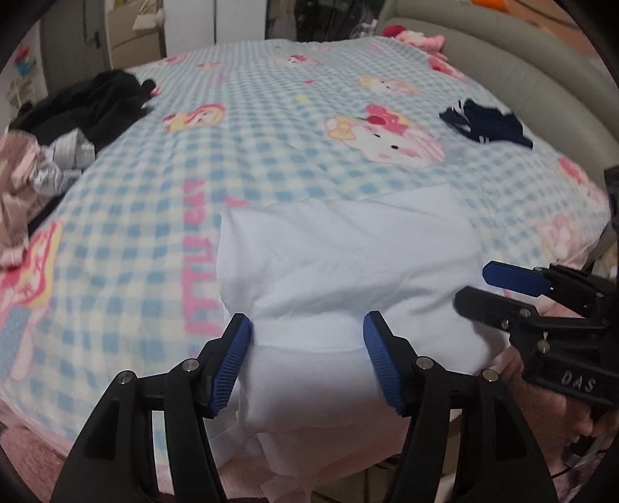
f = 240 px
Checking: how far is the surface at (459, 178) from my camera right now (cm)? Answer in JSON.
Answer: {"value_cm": 24.2}
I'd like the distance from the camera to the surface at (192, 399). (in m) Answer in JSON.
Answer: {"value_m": 0.057}
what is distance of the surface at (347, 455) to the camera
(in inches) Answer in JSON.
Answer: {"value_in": 3.6}
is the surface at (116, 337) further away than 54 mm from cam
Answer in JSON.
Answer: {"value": true}
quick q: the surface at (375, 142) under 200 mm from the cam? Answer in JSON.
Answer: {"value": false}
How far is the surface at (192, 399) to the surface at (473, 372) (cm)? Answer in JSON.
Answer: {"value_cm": 15.2}
